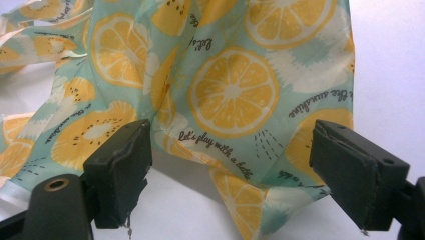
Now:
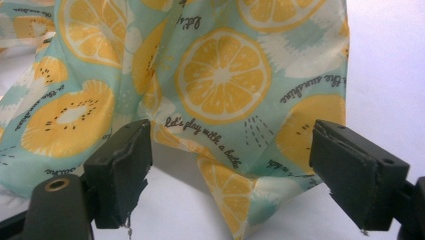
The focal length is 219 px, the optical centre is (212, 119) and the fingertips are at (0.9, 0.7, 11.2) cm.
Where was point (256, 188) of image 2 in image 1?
[267, 198]
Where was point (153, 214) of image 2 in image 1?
[166, 223]
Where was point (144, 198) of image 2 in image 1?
[157, 207]
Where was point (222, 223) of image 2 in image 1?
[235, 232]
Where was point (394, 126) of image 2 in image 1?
[406, 135]
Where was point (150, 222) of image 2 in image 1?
[164, 231]
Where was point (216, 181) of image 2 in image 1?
[228, 191]
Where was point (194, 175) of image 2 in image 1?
[208, 185]
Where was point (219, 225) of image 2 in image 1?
[232, 234]
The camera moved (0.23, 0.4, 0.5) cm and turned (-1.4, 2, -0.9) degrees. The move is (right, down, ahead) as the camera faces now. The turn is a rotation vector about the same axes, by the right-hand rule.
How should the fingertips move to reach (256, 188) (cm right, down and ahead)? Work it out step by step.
Match in image 1: (267, 198)
Lens distortion: small
Corrected for the turn = (267, 198) rotated by (1.4, -2, 0.9) degrees = (257, 192)
Shift in y = 192 - 188 = 4 px, too small to triangulate
Depth by eye ≈ 10.8 cm
Right of the camera = (x - centre x) * depth / focal length = (256 - 212) * 10.8 / 219 = 2.2 cm
Down from the camera = (y - centre y) * depth / focal length = (188 - 119) * 10.8 / 219 = 3.4 cm
From the fingertips = (right, down, depth) - fingertips = (2.2, 3.4, 10.8) - (0.9, 0.7, 11.2) = (1.3, 2.7, -0.4) cm
Between the fingers? no
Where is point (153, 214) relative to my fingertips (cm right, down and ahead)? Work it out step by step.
Match in image 1: (166, 223)
Lens distortion: small
Corrected for the turn = (166, 223) rotated by (1.4, -2, 0.9) degrees = (157, 217)
Shift in x = 157 - 153 = 4 px, too small to triangulate
Depth by eye ≈ 14.3 cm
Right of the camera = (x - centre x) * depth / focal length = (153 - 212) * 14.3 / 219 = -3.9 cm
Down from the camera = (y - centre y) * depth / focal length = (214 - 119) * 14.3 / 219 = 6.2 cm
From the fingertips = (right, down, depth) - fingertips = (-3.9, 6.2, 14.3) - (0.9, 0.7, 11.2) = (-4.8, 5.5, 3.1) cm
Between the fingers? no
